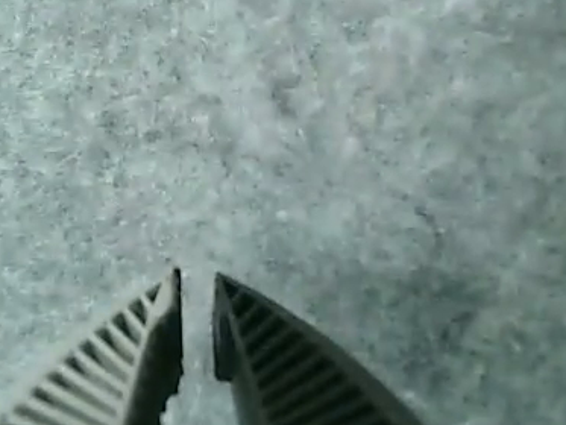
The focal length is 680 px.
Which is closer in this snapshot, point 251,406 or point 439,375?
point 251,406

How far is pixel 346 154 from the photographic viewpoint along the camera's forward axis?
16.0cm

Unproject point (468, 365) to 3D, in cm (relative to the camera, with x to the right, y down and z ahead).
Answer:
(3.9, 3.2, 14.8)

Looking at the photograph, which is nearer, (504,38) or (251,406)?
(251,406)

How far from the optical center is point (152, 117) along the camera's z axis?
0.546 ft

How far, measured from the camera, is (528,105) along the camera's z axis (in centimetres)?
15.8

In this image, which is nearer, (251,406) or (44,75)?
(251,406)

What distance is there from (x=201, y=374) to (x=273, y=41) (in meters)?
0.081

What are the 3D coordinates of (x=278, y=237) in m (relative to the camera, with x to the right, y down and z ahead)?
(-0.001, 0.006, 0.157)

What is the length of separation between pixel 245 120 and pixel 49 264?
0.058 metres

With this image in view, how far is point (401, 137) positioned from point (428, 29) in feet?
0.089

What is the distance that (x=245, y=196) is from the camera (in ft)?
0.525

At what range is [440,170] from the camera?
15.7cm

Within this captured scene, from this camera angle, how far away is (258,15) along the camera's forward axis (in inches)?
6.64

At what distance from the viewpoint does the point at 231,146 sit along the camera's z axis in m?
0.163

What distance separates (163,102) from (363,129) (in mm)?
49

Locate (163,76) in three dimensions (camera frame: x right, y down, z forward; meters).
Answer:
(-0.030, -0.034, 0.168)

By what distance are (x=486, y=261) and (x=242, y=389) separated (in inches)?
2.67

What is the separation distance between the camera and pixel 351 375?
10.5cm

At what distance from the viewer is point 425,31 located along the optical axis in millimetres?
164
